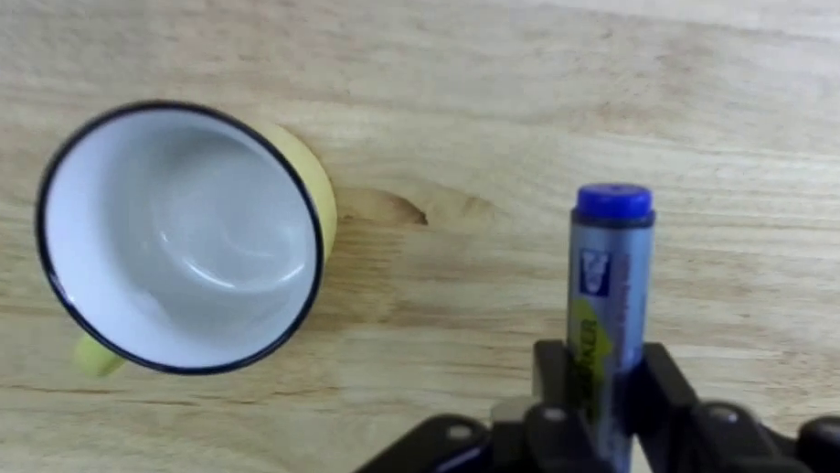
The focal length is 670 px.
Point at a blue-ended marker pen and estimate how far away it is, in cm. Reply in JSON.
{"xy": [609, 322], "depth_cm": 15.4}
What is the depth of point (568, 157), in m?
0.321
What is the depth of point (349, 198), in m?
0.319
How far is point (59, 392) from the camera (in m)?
0.337
